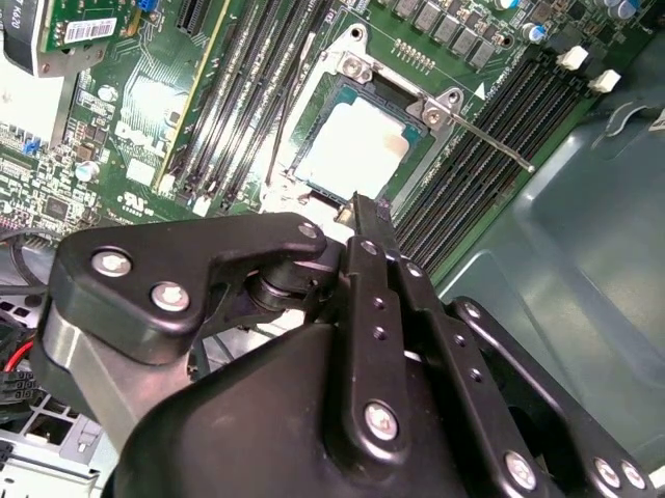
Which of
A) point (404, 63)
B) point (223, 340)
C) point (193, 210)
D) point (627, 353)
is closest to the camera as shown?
point (627, 353)

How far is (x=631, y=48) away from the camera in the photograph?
0.19 metres

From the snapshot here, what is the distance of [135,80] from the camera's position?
19.7cm

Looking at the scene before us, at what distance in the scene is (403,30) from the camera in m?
0.19

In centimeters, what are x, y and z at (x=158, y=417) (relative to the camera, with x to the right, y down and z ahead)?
(-2.4, 2.4, 5.7)

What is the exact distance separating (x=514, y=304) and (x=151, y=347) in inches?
6.87

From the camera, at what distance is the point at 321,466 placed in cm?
6.0

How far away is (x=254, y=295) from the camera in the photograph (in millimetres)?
111

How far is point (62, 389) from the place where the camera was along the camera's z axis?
7.7 centimetres

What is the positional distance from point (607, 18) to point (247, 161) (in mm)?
181

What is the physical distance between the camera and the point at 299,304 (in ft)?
0.38

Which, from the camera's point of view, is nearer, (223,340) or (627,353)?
(627,353)

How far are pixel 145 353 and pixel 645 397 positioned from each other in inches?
5.65

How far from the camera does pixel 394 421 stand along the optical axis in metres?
0.07

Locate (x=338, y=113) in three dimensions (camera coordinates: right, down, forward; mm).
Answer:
(3, -64, 197)

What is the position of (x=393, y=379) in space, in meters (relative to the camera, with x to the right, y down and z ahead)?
(0.011, 0.024, 0.073)

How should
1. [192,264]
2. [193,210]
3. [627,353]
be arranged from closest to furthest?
[192,264], [627,353], [193,210]

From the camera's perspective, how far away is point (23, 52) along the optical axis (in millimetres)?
128

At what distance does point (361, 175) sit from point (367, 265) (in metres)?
0.11

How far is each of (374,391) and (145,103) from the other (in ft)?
0.63

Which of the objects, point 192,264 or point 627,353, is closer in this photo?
point 192,264

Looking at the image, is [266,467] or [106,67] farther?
[106,67]

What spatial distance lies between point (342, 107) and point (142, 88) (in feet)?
0.32
